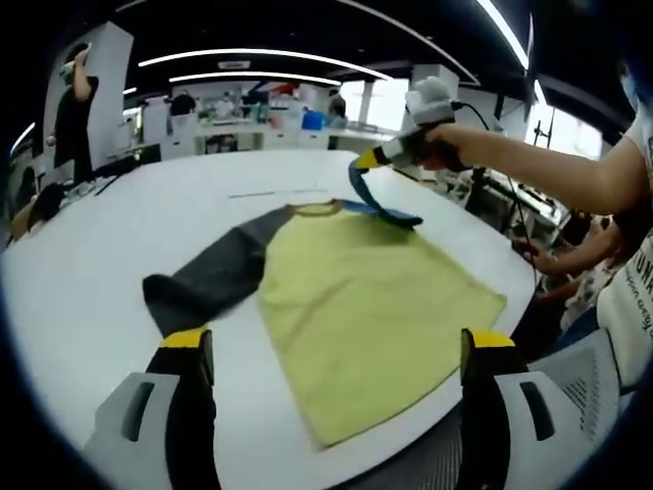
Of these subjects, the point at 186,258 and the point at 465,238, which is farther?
the point at 465,238

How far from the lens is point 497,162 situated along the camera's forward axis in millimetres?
217

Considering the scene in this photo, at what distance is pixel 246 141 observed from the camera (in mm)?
4192

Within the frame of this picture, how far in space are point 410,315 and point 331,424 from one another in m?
0.170

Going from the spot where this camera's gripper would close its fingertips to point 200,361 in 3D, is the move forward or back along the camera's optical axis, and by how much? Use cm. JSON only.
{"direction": "back", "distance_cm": 5.8}

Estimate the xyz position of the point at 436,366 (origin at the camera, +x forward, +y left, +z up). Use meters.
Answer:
(0.195, -0.114, -0.142)

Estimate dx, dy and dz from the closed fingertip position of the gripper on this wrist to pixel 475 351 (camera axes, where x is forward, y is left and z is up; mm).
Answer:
(-54, -64, 2)

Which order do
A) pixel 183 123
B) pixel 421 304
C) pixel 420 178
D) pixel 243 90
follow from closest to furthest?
pixel 421 304, pixel 183 123, pixel 420 178, pixel 243 90

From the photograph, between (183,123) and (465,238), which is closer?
(465,238)

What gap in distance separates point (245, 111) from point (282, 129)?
396.4 centimetres

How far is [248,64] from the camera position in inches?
171.70

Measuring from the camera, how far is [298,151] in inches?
41.51

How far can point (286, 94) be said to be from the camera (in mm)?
5141

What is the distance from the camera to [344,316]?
0.248 meters

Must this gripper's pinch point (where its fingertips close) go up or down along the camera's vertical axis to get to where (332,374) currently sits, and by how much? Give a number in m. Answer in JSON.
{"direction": "down", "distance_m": 0.080}

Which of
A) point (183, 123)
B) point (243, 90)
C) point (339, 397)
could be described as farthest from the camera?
point (243, 90)

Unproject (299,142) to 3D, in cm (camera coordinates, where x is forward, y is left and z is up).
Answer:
(233.3, 41.8, 115.4)

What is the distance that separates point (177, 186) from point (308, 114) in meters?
2.347

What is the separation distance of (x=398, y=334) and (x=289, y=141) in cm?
247.3

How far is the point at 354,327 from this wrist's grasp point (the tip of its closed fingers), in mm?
126

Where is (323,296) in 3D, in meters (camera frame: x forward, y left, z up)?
(0.269, 0.014, -0.070)

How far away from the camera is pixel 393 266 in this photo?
0.345 m

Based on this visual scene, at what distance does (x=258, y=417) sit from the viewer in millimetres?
133

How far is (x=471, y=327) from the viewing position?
0.246 meters

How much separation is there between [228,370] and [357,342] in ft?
0.463

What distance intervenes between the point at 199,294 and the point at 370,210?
0.408m
